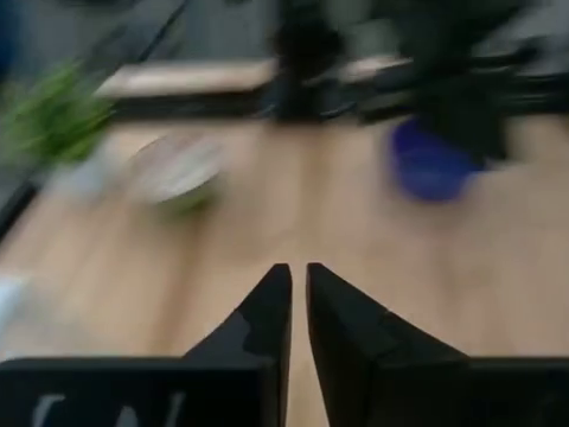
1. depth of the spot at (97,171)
About 0.474 m.
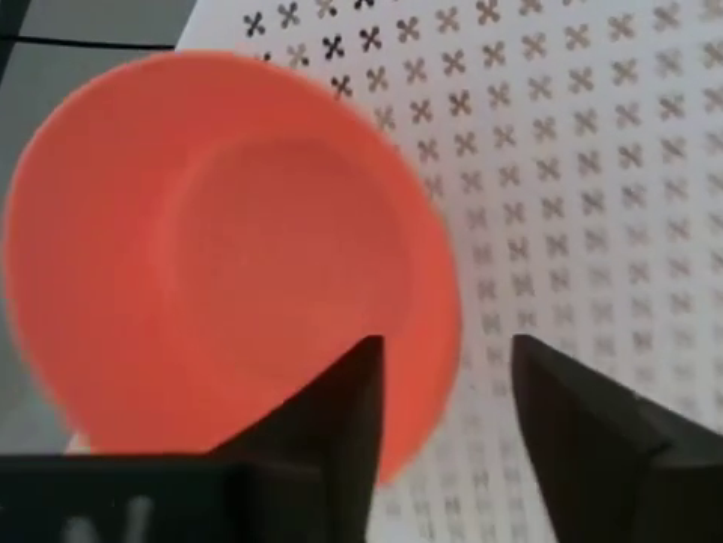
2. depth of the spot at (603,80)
About 0.122 m.
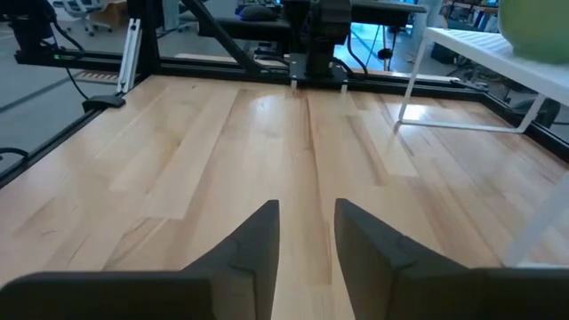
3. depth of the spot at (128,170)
About 0.337 m.
